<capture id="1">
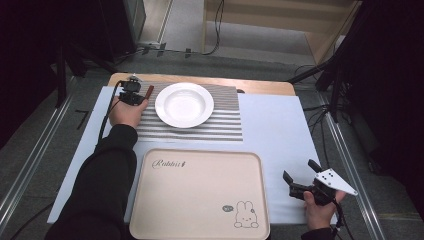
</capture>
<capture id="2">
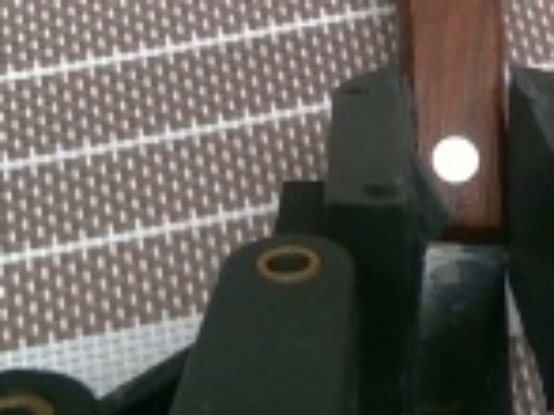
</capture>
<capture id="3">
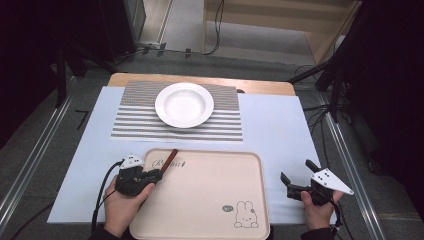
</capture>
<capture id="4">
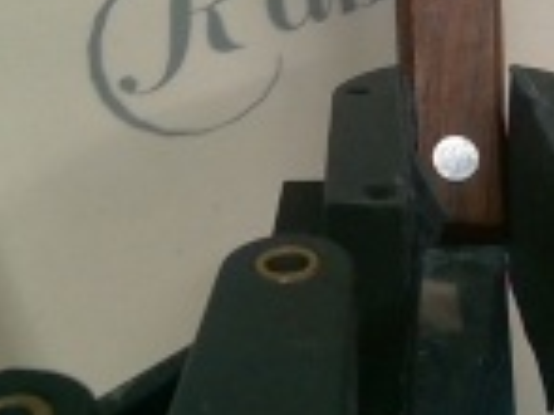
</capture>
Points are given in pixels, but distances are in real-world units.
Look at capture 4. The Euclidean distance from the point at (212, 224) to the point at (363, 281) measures 4.6 cm.
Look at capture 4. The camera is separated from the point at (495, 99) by 9.4 cm.
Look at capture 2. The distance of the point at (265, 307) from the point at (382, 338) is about 1.6 cm.
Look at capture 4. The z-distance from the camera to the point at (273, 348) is 6.4 cm.
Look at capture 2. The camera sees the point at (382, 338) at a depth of 8.0 cm.
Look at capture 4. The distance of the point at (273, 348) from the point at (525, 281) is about 3.7 cm.
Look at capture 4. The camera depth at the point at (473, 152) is 9.5 cm.
